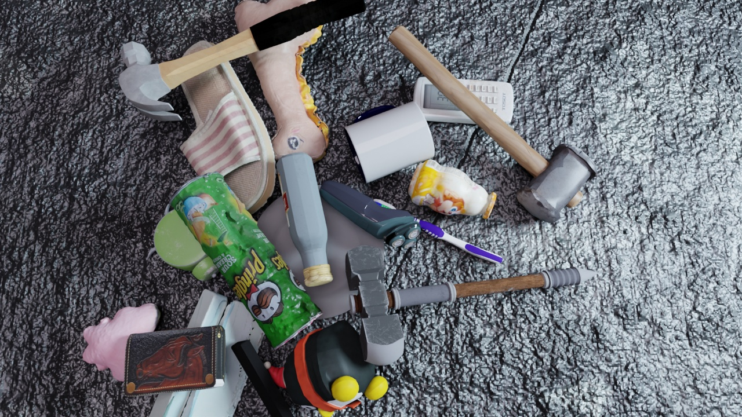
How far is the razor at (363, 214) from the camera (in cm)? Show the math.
Opposite edges: (319, 194), (418, 236)
Real size across the view: about 13.8 cm
Apparent size = sqrt((418 - 319)^2 + (236 - 194)^2) = 108 px
Focal length: about 530 px
Depth = focal length * real size / apparent size = 530 * 13.8 / 108 = 67.7 cm
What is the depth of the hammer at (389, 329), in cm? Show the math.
Opposite edges: (347, 251), (592, 277)
Real size across the view: about 30.2 cm
Apparent size = sqrt((592 - 347)^2 + (277 - 251)^2) = 246 px
Depth = focal length * real size / apparent size = 530 * 30.2 / 246 = 65.1 cm
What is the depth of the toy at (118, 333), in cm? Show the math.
Opposite edges: (155, 305), (112, 376)
Real size across the view: about 10.4 cm
Apparent size = sqrt((155 - 112)^2 + (376 - 305)^2) = 83 px
Depth = focal length * real size / apparent size = 530 * 10.4 / 83 = 66.4 cm
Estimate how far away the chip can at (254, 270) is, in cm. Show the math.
Opposite edges: (189, 180), (298, 332)
Real size across the view: about 22.6 cm
Apparent size = sqrt((298 - 189)^2 + (332 - 180)^2) = 187 px
Depth = focal length * real size / apparent size = 530 * 22.6 / 187 = 64.1 cm
